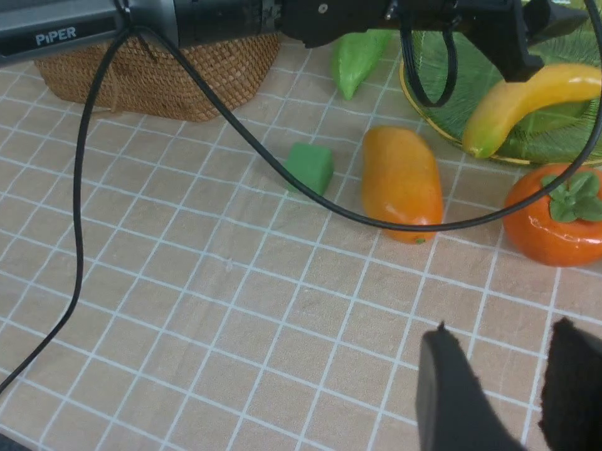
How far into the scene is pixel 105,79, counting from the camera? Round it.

About 0.59 m

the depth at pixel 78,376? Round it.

About 0.47 m

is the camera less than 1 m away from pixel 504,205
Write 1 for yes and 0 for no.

1

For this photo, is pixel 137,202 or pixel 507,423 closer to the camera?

Pixel 507,423

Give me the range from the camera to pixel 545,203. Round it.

About 0.43 m

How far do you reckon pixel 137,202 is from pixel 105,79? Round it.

About 0.14 m

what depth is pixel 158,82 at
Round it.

About 0.56 m

